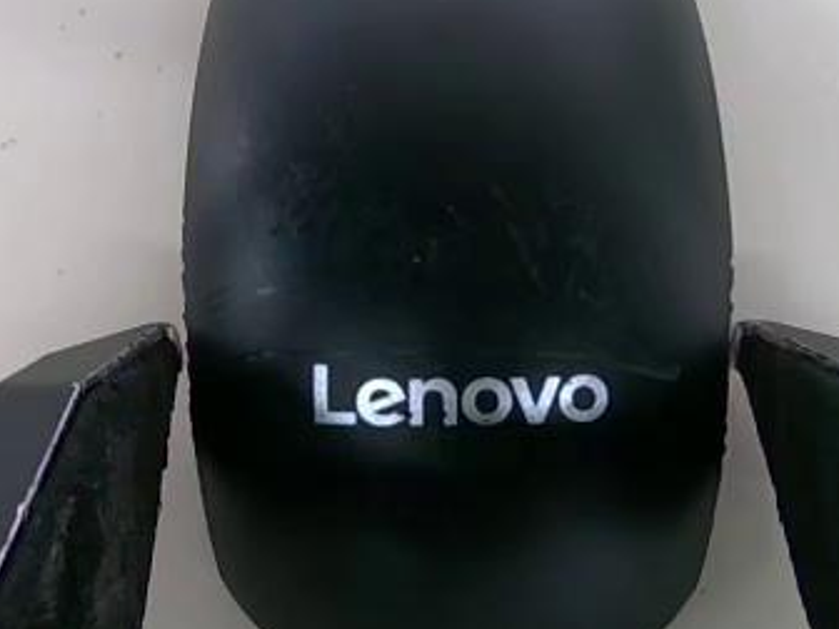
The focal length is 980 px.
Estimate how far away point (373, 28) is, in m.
0.098
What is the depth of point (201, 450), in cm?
10.0
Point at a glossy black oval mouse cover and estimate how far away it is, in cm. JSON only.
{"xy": [460, 195], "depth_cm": 9.1}
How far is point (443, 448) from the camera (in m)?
0.087
